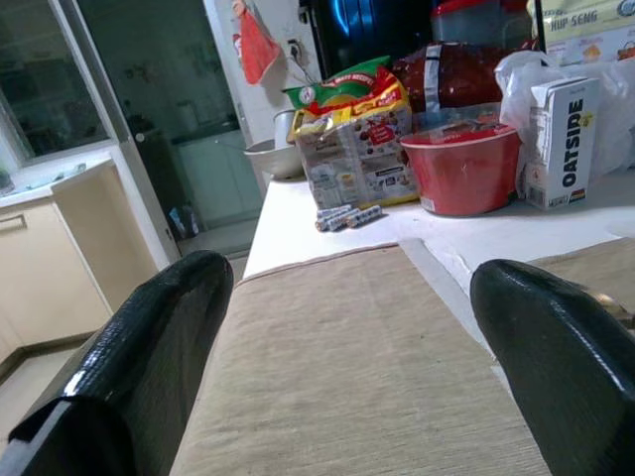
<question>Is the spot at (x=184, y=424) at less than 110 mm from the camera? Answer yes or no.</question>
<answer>yes</answer>
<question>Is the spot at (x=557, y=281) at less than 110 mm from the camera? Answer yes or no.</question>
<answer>yes</answer>
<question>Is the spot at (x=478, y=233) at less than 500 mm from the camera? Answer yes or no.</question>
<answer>yes</answer>
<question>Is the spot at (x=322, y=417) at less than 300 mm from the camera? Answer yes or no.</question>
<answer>yes</answer>
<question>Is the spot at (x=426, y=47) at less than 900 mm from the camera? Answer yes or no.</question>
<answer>yes</answer>
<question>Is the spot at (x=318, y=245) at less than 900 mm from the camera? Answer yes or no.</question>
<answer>yes</answer>
